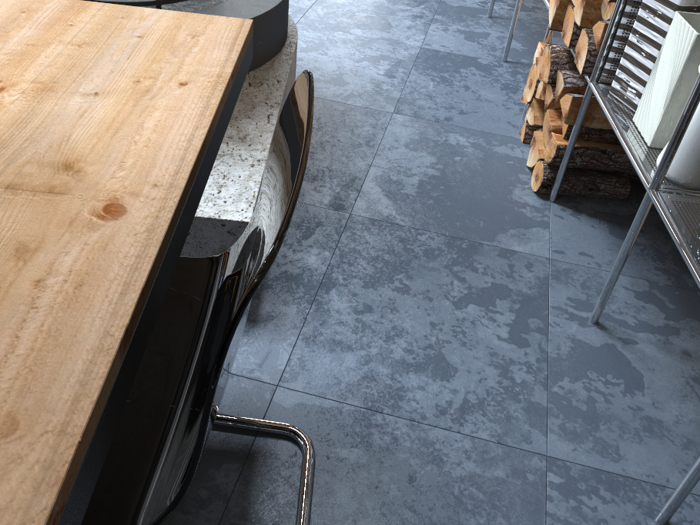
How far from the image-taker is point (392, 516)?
1.32 m

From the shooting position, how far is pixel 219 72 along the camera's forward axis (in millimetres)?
1084

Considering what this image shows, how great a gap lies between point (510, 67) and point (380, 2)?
0.88 metres

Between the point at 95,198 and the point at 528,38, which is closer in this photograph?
the point at 95,198

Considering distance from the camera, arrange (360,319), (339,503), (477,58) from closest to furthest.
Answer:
(339,503), (360,319), (477,58)

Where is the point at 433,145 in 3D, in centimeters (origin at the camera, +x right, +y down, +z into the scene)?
(30, -42, 244)

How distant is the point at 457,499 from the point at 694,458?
0.55 meters

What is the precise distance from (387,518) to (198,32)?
0.96 m

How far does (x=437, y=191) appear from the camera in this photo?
2.21 metres

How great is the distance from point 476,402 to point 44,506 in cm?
117

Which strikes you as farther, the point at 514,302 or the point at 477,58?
the point at 477,58

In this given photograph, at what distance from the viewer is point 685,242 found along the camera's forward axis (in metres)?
1.38

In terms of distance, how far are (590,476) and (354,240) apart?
0.88 m

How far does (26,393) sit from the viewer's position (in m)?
0.58

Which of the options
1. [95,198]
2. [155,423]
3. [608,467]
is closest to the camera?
[95,198]

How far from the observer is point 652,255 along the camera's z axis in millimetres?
2060

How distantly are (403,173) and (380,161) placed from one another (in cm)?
10

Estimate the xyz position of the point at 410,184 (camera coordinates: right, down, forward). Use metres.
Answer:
(0.20, -0.26, 2.23)

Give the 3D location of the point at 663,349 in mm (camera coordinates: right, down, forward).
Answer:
(799, 223, 1749)

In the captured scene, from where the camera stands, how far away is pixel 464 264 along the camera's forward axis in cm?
193

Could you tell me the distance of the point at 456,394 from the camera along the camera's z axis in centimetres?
156

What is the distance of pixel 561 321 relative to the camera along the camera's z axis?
5.88ft
